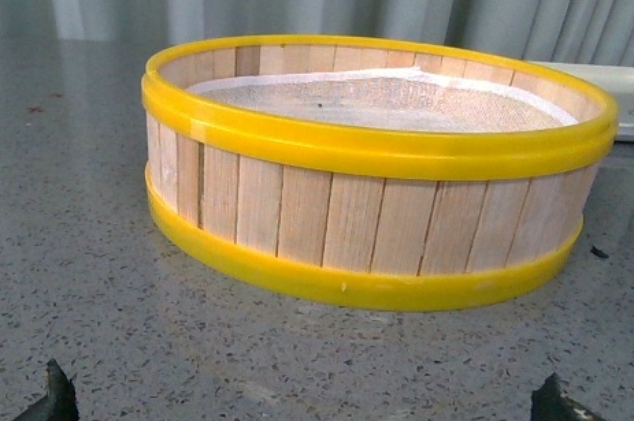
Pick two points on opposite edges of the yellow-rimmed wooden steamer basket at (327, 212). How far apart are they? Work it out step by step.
True size ≈ 18.4 cm
Edge pixels: (149, 148), (585, 197)
Apparent size = √((585 − 149)² + (197 − 148)²) = 439 px
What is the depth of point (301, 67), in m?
0.36
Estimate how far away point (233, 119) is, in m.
0.20
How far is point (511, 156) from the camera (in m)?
0.18
